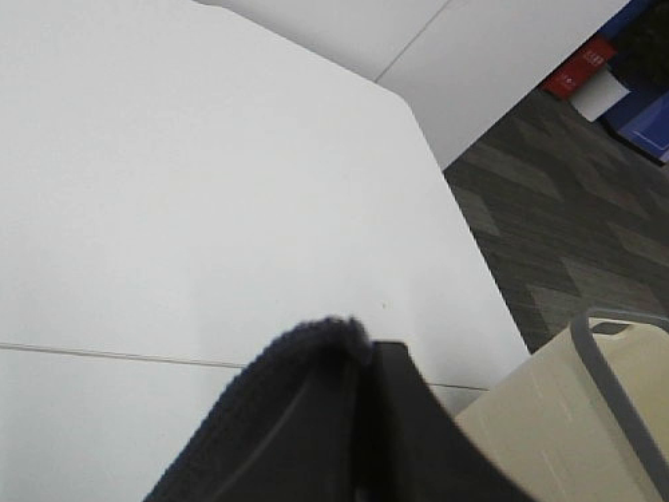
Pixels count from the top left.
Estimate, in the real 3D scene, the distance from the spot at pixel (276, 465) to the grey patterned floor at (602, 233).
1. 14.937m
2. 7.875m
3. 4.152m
3. 4.152m
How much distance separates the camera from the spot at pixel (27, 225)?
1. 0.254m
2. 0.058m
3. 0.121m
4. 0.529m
4. 0.529m
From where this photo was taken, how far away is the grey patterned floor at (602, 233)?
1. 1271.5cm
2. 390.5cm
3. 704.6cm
2. 390.5cm
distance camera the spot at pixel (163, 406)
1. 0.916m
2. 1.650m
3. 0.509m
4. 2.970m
3. 0.509m
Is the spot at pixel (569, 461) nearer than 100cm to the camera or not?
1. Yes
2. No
1. Yes
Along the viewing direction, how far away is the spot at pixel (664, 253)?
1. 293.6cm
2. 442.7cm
2. 442.7cm
